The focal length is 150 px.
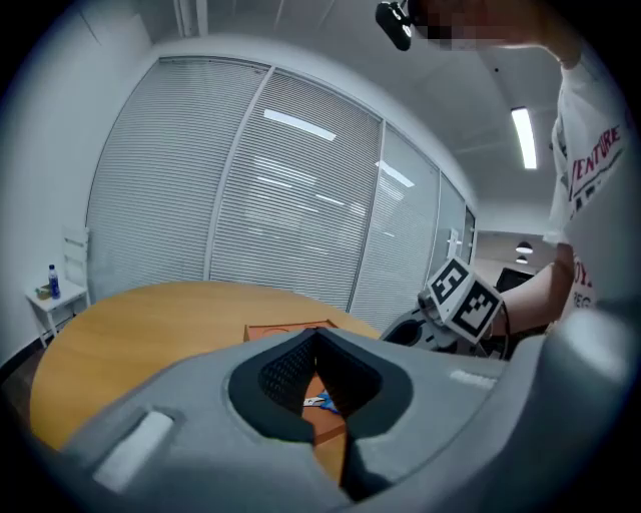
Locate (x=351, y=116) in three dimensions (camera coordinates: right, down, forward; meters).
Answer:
(0.274, -1.187, 1.030)

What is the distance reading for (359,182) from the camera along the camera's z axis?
1135mm

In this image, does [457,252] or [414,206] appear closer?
[414,206]

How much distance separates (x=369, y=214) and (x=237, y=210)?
98.4 centimetres

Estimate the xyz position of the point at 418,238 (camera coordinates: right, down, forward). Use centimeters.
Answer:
(110.2, -16.4, 151.1)

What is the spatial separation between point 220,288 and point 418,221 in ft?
6.07

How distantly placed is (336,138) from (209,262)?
125.8 centimetres

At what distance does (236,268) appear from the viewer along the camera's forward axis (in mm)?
884

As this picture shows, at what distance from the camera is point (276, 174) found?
89.7cm

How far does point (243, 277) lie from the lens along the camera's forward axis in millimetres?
908

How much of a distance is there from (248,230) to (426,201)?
186.2 cm

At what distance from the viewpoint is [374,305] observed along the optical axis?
1365 mm

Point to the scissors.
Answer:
(322,403)

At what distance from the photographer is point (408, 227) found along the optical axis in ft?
4.66

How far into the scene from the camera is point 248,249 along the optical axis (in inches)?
35.44

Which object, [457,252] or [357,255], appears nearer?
[357,255]

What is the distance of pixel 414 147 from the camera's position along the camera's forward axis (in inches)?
53.59

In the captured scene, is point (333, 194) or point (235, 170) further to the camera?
point (333, 194)
